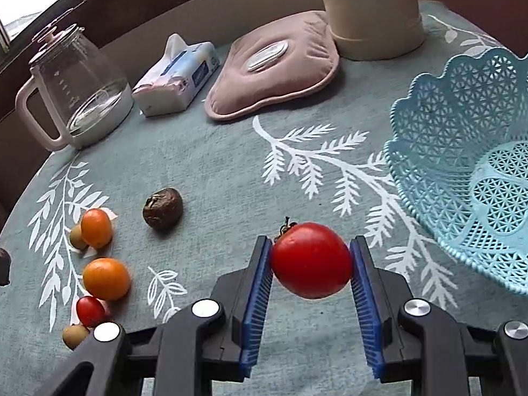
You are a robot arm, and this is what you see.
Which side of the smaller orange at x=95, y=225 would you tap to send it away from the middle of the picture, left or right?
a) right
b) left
a) right

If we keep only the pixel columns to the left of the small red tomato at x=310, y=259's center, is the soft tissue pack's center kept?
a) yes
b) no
a) yes

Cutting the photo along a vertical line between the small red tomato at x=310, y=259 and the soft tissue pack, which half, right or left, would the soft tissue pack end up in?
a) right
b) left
b) left

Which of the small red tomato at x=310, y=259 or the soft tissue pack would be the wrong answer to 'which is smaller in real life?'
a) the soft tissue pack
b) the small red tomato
a) the soft tissue pack

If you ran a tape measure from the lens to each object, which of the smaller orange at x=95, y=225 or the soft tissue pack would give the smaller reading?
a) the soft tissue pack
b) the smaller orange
b) the smaller orange

